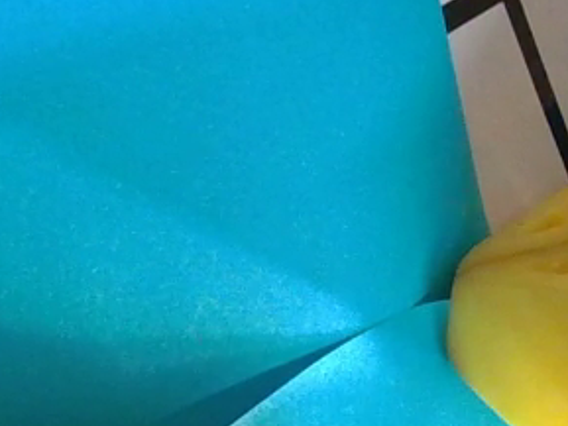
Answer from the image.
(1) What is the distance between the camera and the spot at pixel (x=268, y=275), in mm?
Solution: 93 mm
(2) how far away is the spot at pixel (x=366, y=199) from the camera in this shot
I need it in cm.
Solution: 10.2 cm
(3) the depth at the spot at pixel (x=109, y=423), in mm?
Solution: 81 mm
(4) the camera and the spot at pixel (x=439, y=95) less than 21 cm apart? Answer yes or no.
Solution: yes
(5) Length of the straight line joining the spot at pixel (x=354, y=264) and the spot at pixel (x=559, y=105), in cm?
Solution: 5.1 cm
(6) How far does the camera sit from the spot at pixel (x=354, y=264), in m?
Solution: 0.101 m
